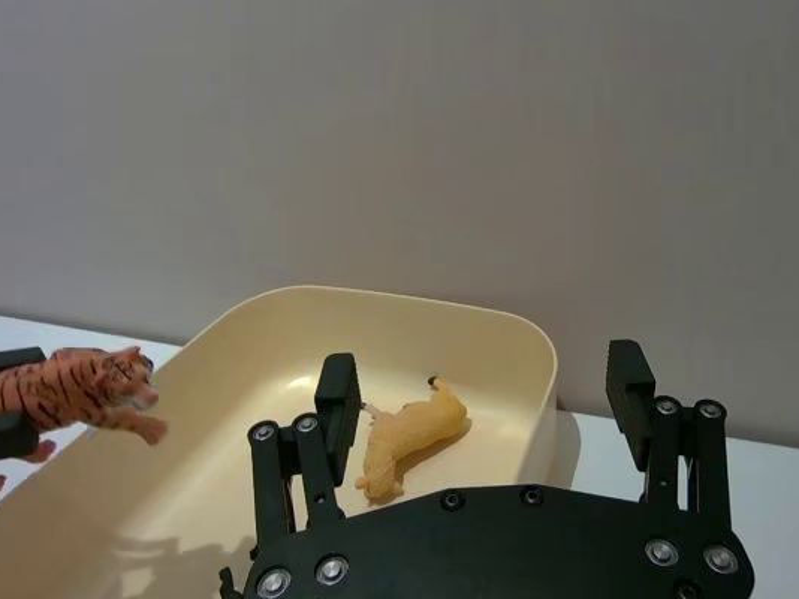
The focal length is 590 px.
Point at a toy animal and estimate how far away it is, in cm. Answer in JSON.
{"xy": [425, 423], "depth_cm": 38.6}
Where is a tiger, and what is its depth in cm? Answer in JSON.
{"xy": [99, 388], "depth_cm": 24.6}
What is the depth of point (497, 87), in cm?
31.1
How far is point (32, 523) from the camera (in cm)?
31.0
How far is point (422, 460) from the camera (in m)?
0.38
